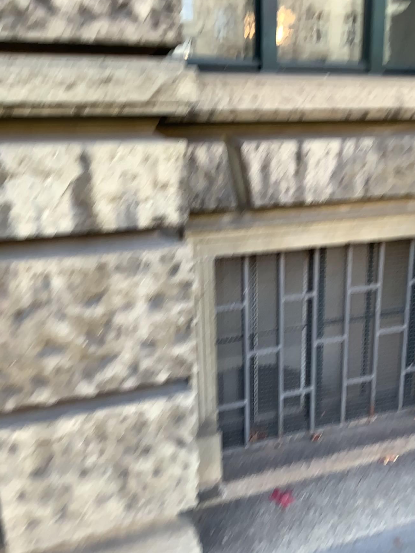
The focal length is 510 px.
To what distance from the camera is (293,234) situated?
6.93ft

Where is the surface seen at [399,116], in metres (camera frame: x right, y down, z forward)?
(0.80, -0.66, 2.12)

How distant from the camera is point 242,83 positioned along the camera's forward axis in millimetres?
1805

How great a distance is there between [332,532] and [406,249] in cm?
134

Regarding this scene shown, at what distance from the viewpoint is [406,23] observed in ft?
10.2

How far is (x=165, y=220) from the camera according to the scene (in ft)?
5.15

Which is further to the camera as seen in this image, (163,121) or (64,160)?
(163,121)

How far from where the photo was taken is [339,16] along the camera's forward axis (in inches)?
174

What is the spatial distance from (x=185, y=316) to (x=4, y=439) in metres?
0.65

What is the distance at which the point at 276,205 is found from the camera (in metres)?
2.04

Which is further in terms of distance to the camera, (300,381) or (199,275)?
(300,381)

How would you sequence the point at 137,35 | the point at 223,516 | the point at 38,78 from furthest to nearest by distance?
the point at 223,516 > the point at 137,35 > the point at 38,78

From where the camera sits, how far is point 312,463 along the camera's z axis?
2.41m

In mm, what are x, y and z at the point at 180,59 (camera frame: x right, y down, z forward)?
(-102, -820, 1929)

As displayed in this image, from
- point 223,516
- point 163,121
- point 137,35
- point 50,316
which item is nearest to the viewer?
point 137,35

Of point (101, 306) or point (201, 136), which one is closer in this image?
point (101, 306)

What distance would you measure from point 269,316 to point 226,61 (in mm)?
1097

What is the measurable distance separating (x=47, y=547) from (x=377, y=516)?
133cm

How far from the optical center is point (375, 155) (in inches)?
82.1

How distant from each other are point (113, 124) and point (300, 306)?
1.27 metres

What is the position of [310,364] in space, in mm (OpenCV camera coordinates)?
(504, 432, 2497)

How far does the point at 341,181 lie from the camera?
2070mm

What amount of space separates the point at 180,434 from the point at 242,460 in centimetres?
75
